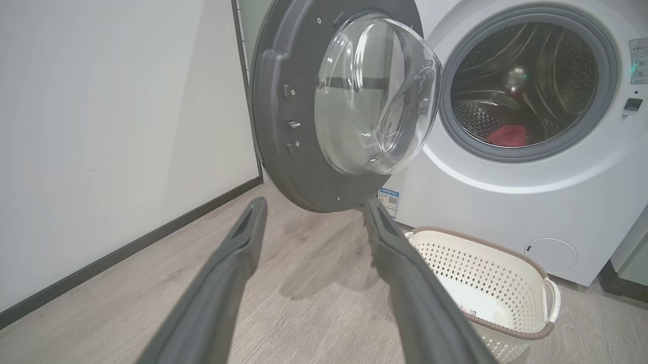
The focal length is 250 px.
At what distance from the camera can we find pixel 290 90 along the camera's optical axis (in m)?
0.352

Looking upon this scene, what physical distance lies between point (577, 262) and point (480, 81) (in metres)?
0.536

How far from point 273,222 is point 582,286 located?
100.1 centimetres

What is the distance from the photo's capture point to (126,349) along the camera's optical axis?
0.585m

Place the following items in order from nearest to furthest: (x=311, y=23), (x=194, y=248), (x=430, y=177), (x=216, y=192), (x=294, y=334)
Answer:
(x=311, y=23) → (x=294, y=334) → (x=430, y=177) → (x=194, y=248) → (x=216, y=192)

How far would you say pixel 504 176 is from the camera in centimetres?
64.8

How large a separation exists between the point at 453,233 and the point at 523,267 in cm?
16.4

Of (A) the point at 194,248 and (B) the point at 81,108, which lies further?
(A) the point at 194,248

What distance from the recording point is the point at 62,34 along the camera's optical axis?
0.578 m

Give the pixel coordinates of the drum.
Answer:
(557, 76)

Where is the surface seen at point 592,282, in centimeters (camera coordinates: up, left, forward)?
(-31.1, -77.5, 66.0)

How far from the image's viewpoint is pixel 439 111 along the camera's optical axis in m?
0.669

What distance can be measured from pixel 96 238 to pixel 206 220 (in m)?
0.362

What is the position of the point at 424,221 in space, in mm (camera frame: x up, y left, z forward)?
(-160, -347, 837)

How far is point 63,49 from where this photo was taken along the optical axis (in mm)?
590

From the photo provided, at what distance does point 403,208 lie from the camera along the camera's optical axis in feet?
2.844

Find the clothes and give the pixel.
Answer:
[508, 135]

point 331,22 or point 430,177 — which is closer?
point 331,22

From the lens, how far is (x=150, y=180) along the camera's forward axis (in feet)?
2.852
